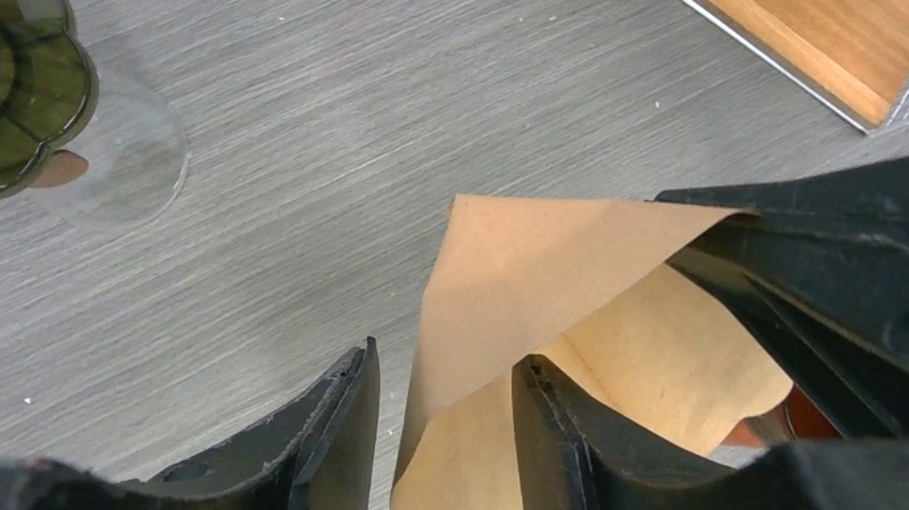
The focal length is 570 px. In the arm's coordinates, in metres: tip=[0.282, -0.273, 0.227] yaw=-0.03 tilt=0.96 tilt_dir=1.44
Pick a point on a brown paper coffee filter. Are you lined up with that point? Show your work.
Brown paper coffee filter: pixel (555, 282)
Where the gripper would land if lowered vertically: (447, 360)
Offset right in the picture ~ 0.022 m
Offset up in the picture ~ 0.019 m
Picture right, in the arm's axes = (cos(yaw), sin(yaw)) = (cos(-0.03), sin(-0.03)) = (1.000, -0.030)
Picture up, in the arm's axes = (-sin(yaw), cos(yaw)) = (0.030, 1.000)
Move = offset right * picture right + offset up * picture up = 0.022 * (1.000, -0.030) + 0.019 * (0.030, 1.000) = (0.023, 0.018) m
Goal = tip + move = (0.282, -0.273) + (0.023, 0.018) = (0.305, -0.255) m
Distance to move = sqrt(0.023**2 + 0.018**2) = 0.029 m
Lined up (within 0.02 m)? 0.029 >= 0.02, so no
